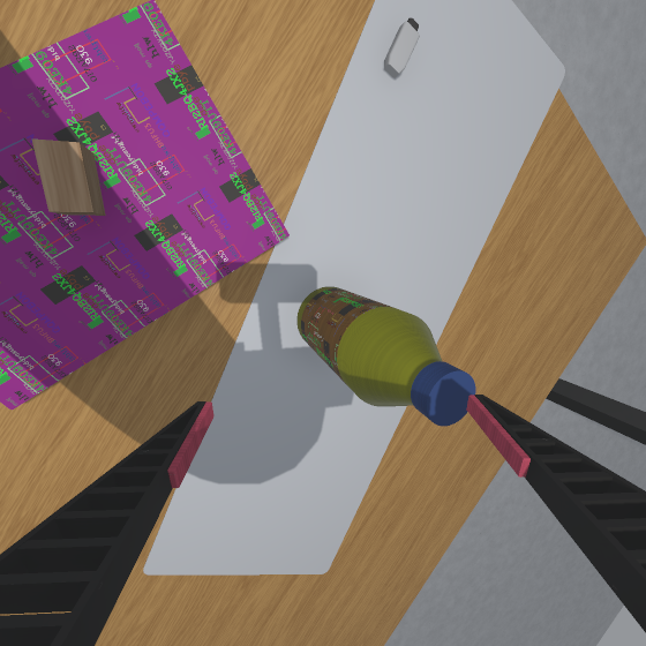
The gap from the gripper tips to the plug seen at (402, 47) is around 30.5 cm.
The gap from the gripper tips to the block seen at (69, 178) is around 21.1 cm.
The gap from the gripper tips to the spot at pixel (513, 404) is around 43.1 cm.
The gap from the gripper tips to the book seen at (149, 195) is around 20.8 cm.
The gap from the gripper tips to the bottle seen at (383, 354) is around 6.0 cm.
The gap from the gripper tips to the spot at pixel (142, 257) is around 19.6 cm.
